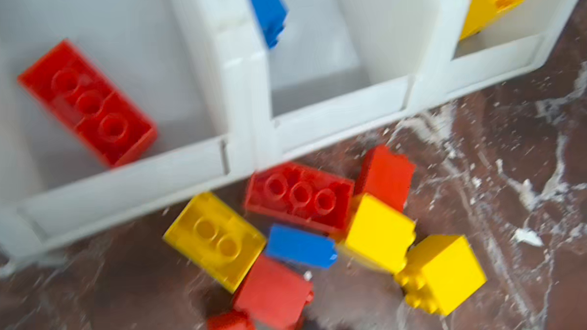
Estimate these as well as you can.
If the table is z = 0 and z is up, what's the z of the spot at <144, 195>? 1.4 inches
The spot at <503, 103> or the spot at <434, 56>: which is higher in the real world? the spot at <434, 56>
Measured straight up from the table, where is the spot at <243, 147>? 1.8 inches
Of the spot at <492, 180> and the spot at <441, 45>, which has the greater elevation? the spot at <441, 45>
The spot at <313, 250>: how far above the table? 1.2 inches
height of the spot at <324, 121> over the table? 1.6 inches
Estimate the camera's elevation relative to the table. 8.3 inches
